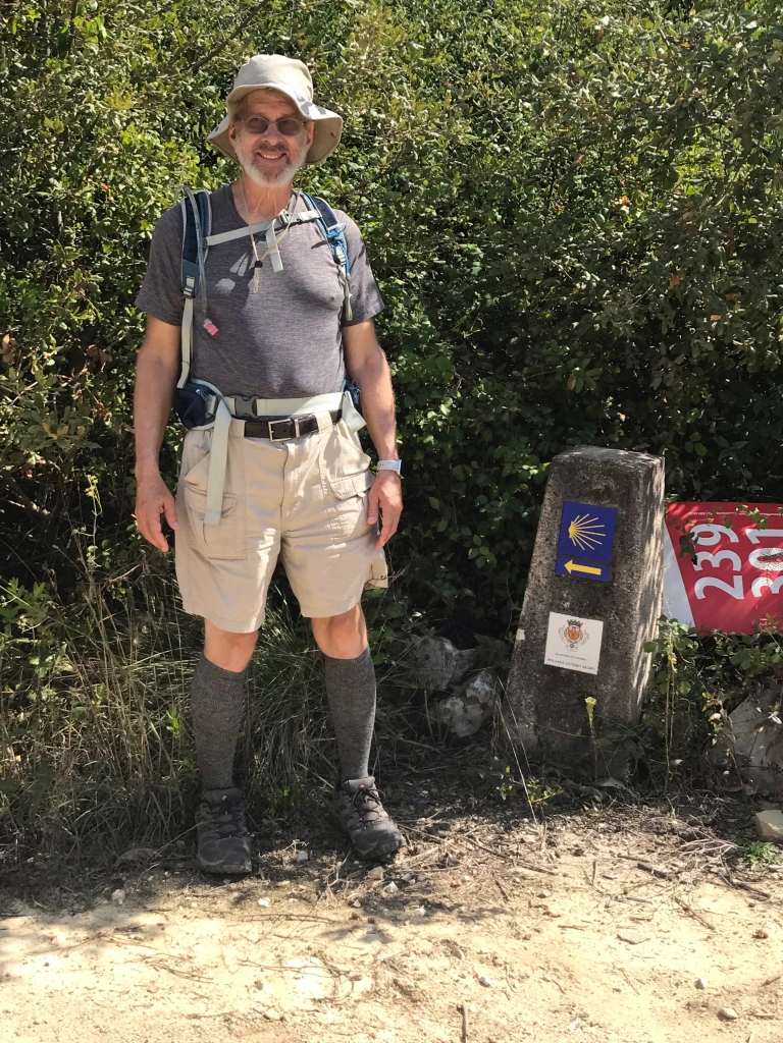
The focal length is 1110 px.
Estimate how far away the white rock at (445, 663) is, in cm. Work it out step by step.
Edges: (413, 655), (477, 655)
Real size ≈ 25.5 cm
Apparent size = 477 - 413 = 64 px
Depth = focal length × real size / apparent size = 1110 × 25.5 / 64 = 442.3 cm
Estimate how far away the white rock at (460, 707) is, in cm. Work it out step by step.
Edges: (433, 719), (494, 672)
Real size ≈ 29.8 cm
Apparent size = √((494 - 433)² + (719 - 672)²) = 77 px
Depth = focal length × real size / apparent size = 1110 × 29.8 / 77 = 429.6 cm
